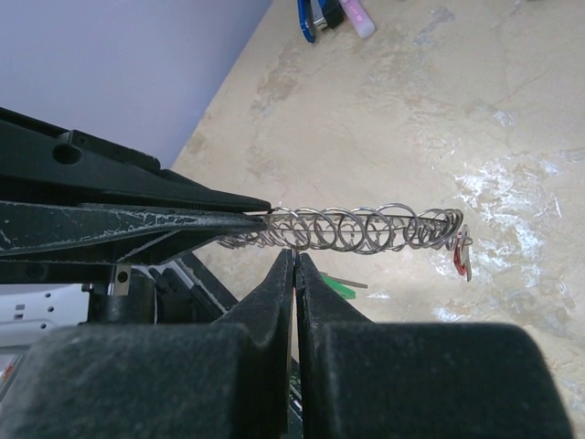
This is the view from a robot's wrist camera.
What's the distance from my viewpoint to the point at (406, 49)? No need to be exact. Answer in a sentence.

The point at (406, 49) appears at a camera distance of 47 cm.

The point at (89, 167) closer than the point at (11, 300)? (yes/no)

yes

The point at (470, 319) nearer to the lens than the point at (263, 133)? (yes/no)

yes

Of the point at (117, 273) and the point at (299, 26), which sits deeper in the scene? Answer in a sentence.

Out of the point at (117, 273) and the point at (299, 26), the one further from the camera is the point at (299, 26).

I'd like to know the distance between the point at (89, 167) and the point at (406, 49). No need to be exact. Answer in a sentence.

The segment joining the point at (89, 167) and the point at (406, 49) has a length of 45 cm.

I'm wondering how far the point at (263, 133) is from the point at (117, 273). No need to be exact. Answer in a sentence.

The distance from the point at (117, 273) to the point at (263, 133) is 42 cm.

